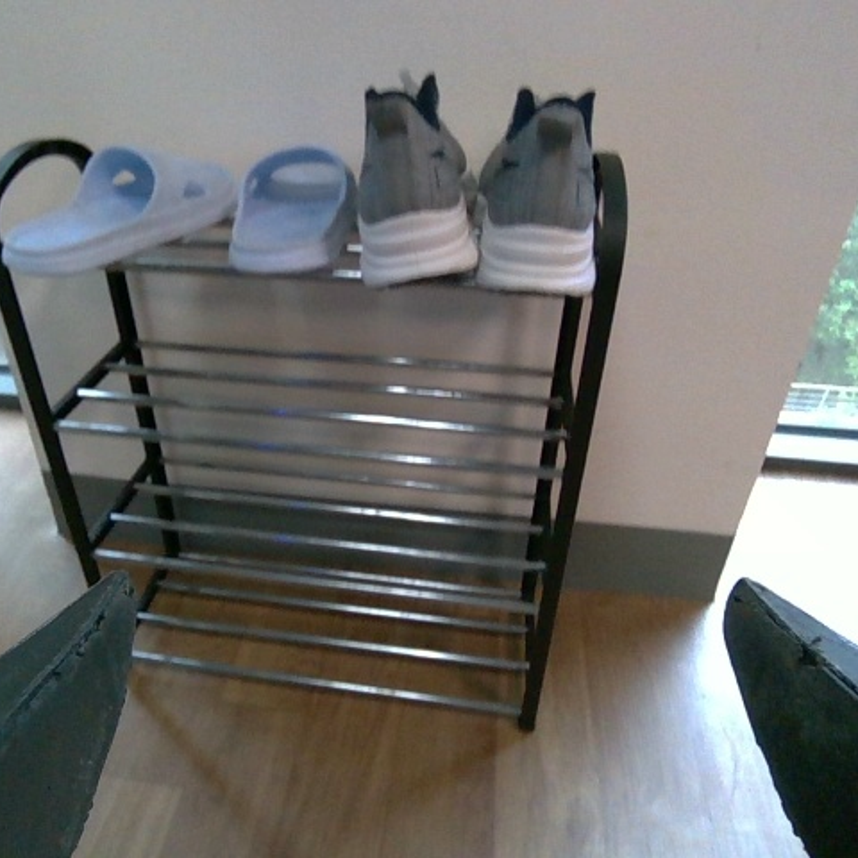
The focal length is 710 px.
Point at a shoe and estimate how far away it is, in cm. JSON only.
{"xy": [537, 179], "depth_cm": 46.6}
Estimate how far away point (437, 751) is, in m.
0.778
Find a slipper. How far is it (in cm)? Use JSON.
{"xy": [140, 197], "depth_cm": 57.6}
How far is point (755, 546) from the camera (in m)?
1.032
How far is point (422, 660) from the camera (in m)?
0.877
